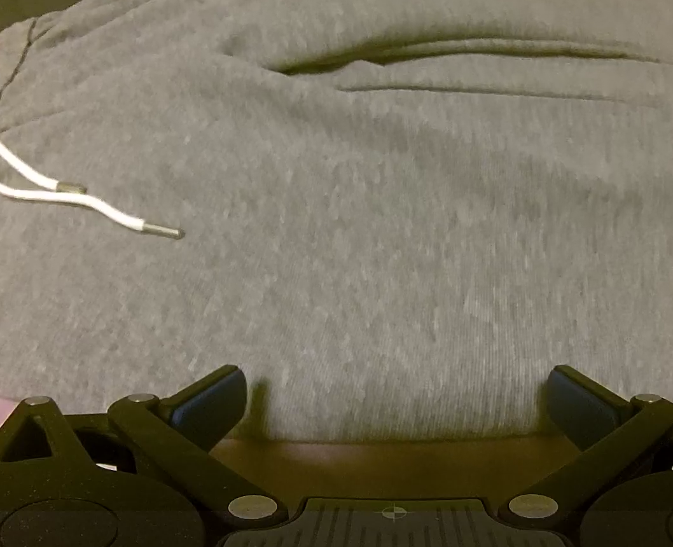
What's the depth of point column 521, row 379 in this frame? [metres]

The camera is 0.158 metres from point column 521, row 379.

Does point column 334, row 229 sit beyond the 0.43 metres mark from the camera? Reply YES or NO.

NO

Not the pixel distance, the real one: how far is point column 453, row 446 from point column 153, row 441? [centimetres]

Looks like 10.4 centimetres.

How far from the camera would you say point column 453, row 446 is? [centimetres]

15.1 centimetres from the camera.

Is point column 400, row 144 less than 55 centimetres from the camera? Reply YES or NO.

YES

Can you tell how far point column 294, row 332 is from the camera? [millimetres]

181 millimetres from the camera.

